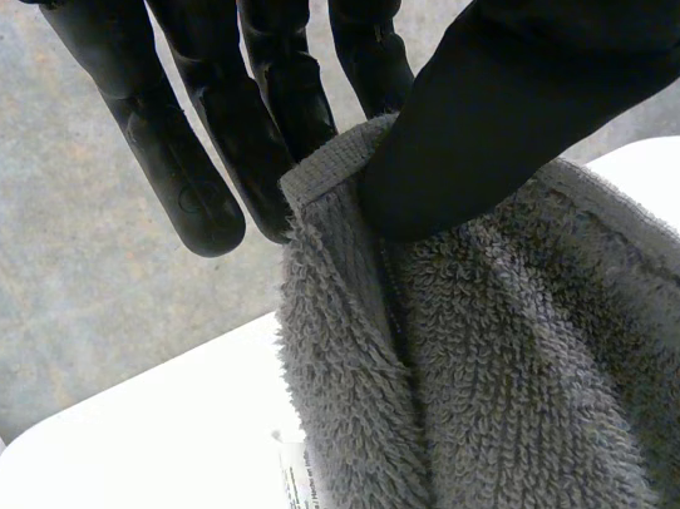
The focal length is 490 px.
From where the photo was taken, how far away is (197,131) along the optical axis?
0.70 metres

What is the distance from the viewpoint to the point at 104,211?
0.68 m

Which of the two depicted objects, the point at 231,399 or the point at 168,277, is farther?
the point at 168,277

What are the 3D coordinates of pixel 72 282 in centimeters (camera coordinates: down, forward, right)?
(3.9, 68.4, -37.1)

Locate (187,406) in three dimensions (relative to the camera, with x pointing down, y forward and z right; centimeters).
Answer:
(18.1, 58.8, -18.1)

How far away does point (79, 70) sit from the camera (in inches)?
25.56

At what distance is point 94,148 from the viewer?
668 mm

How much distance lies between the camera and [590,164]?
3.072ft

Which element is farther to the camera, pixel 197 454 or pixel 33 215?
pixel 33 215

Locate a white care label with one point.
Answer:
[296, 494]

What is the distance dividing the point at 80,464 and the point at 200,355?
0.22 meters

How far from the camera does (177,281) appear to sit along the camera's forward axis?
732 millimetres

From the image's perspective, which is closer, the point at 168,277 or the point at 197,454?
the point at 197,454

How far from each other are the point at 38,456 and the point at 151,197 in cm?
35.4

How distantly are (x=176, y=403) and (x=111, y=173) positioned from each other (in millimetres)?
325

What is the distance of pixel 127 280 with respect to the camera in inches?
27.87

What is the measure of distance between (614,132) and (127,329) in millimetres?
957

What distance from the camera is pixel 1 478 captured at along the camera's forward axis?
57.1 centimetres
